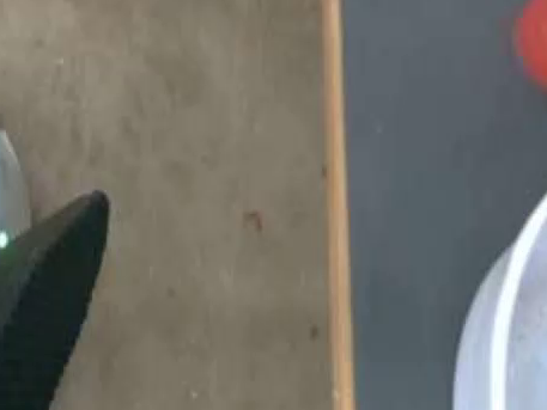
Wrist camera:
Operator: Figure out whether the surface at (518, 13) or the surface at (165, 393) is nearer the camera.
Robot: the surface at (518, 13)
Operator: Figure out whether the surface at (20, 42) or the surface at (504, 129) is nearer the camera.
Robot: the surface at (504, 129)
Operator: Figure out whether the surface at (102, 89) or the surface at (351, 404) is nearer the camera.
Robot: the surface at (351, 404)
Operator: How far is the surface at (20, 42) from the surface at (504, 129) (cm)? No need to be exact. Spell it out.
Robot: one hundred three centimetres
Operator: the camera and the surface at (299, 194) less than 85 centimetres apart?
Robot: nope
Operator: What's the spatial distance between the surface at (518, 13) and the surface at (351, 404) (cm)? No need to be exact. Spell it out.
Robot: twenty-five centimetres
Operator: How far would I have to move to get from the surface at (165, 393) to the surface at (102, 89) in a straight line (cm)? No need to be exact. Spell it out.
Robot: forty-seven centimetres
